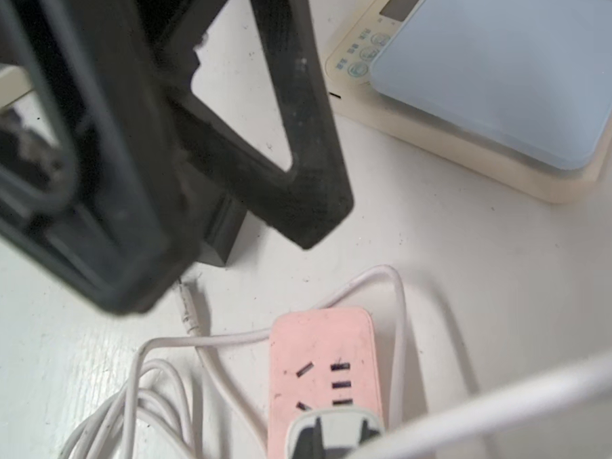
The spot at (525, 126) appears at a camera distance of 0.222 meters.
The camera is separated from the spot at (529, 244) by 0.228 meters.
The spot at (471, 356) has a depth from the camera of 0.207 meters.
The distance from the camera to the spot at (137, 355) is 0.227 meters.
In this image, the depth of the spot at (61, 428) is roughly 0.220 meters.
